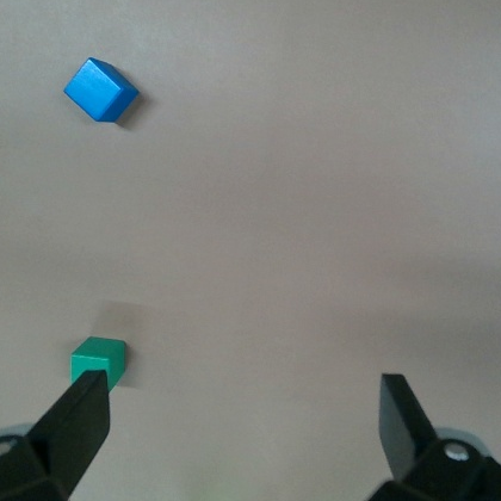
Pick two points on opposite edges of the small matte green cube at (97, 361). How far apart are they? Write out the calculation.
Physical size ≈ 7.0 cm
Edges: (70, 356), (125, 367)
Apparent size = sqrt((125 - 70)^2 + (367 - 356)^2) = 56 px
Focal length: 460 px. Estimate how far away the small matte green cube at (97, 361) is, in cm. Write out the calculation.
Depth = focal length * physical size / apparent size = 460 * 7.0 / 56 = 57.5 cm
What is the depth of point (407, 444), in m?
0.118
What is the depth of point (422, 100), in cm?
53.2
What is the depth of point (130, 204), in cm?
57.1
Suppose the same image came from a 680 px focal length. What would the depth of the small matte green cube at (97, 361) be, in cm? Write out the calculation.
Depth = focal length * physical size / apparent size = 680 * 7.0 / 56 = 85.0 cm
